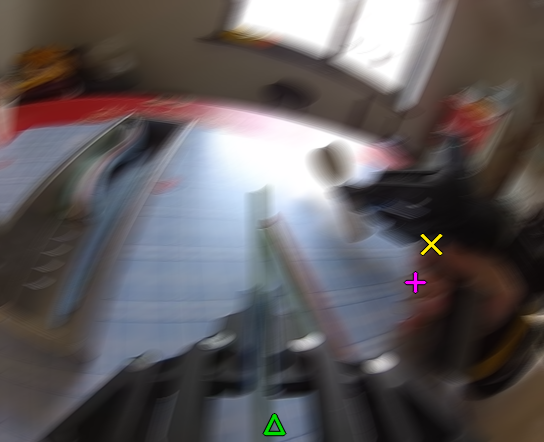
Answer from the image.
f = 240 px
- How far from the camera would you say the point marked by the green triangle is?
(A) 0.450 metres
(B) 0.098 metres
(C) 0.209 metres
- (B)
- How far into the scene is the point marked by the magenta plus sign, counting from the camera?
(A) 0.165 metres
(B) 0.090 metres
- (A)
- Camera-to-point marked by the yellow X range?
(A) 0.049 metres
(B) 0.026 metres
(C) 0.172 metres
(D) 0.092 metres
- (C)
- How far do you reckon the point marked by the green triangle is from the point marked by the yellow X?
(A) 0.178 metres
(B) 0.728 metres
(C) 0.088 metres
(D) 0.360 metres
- (A)
